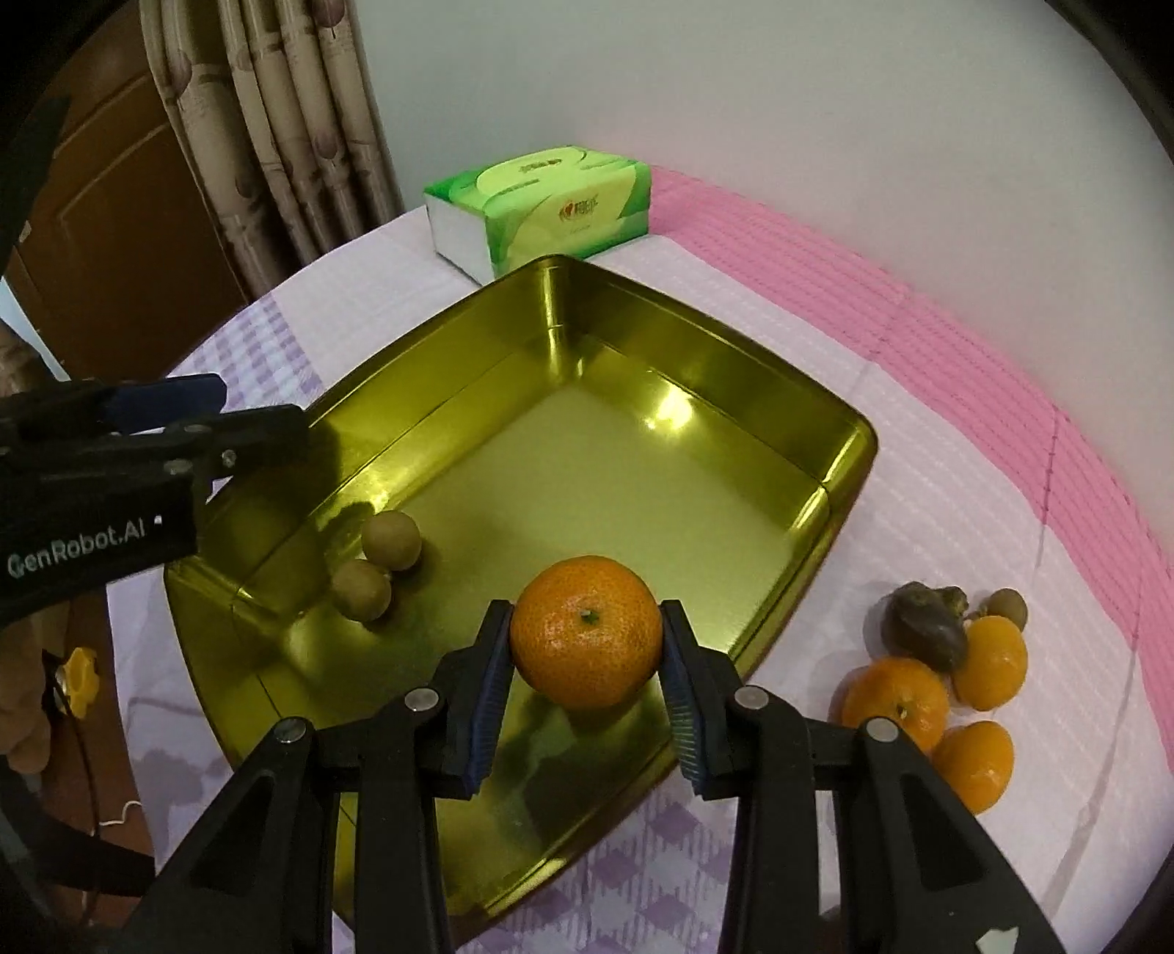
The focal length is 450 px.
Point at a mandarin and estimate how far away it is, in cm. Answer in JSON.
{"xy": [585, 630], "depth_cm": 9.9}
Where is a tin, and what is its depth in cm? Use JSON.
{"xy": [852, 441], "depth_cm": 15.1}
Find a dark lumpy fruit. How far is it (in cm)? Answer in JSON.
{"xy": [923, 624], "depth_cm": 12.3}
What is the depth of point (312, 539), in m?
0.180
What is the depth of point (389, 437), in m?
0.199
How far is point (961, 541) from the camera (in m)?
0.168
